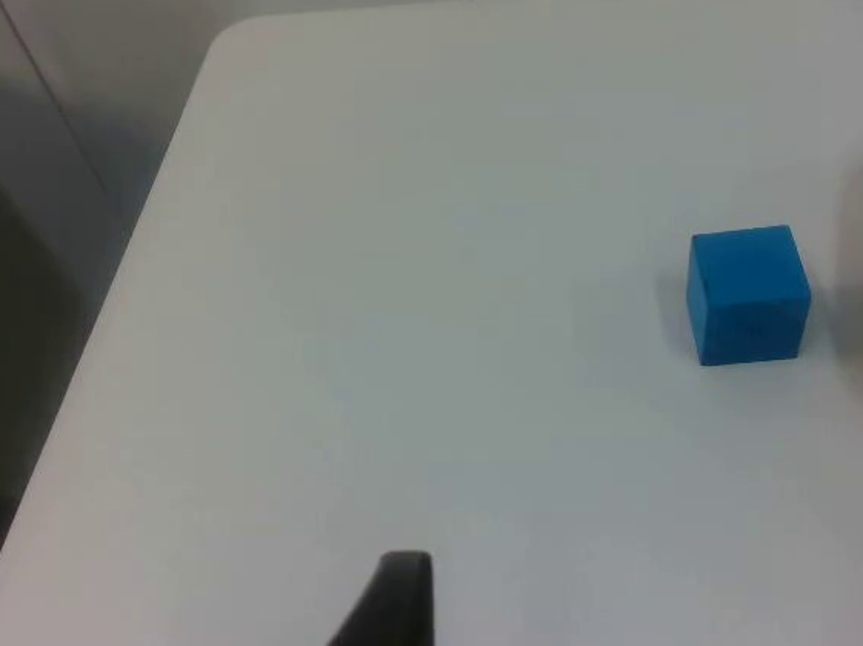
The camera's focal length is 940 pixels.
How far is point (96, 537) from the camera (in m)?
0.47
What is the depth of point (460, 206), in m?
0.60
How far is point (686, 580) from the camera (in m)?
0.42
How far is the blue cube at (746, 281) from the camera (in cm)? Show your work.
Physical span ≈ 6.6 cm
Edges: (741, 231), (755, 360)
Apparent span = √((755 - 741)² + (360 - 231)²) = 130 px
Distance = focal length · physical span / apparent span = 940 · 6.6 / 130 = 47.7 cm
